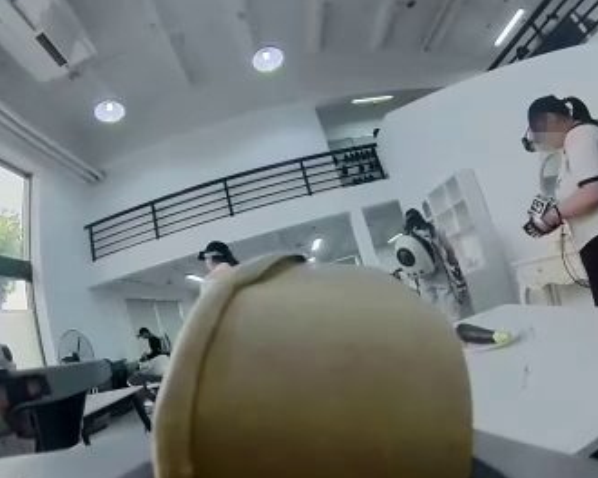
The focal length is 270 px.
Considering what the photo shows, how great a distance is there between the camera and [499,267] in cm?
250.4

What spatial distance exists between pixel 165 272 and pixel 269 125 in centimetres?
346.6

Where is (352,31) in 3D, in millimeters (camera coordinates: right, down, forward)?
(1068, -4466, 5185)

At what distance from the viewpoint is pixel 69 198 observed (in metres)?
4.649

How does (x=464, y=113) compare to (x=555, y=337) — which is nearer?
(x=555, y=337)

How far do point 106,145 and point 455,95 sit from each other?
6452 millimetres

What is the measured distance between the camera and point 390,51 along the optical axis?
5599 mm

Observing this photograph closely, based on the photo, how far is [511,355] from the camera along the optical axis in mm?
389

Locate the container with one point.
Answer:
[318,419]

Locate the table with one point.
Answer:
(588, 366)

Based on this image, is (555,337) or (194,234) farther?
(194,234)

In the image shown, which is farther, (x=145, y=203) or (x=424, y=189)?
(x=145, y=203)

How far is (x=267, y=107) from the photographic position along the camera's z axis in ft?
17.498

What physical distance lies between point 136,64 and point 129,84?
1.596ft

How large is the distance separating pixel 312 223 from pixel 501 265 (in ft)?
10.067

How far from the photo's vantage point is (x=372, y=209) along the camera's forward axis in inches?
193.18

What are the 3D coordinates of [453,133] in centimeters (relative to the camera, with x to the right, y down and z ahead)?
(177.3, -128.0, 286.9)

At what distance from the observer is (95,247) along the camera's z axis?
4.825m

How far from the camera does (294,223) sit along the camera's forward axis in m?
4.626
